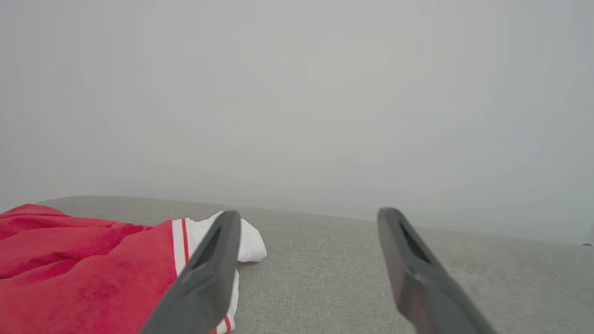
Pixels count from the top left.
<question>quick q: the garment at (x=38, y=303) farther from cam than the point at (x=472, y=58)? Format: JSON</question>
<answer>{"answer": false}</answer>
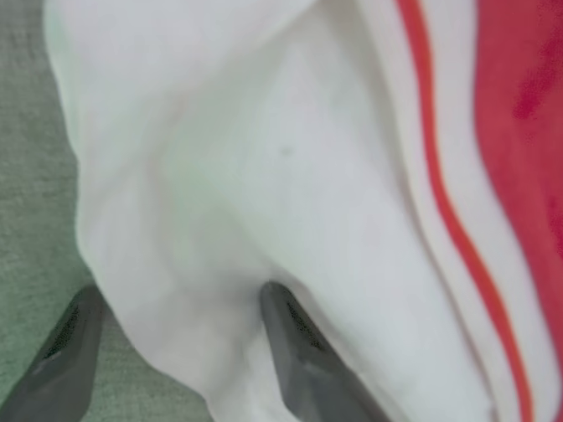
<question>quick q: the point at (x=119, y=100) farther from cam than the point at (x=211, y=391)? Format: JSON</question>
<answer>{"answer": false}</answer>
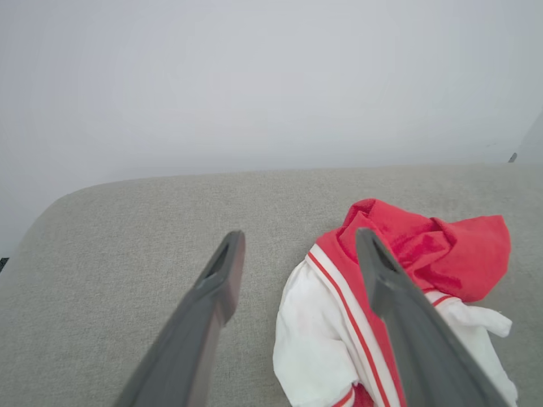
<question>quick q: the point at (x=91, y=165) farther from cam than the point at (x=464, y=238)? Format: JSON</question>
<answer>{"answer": true}</answer>
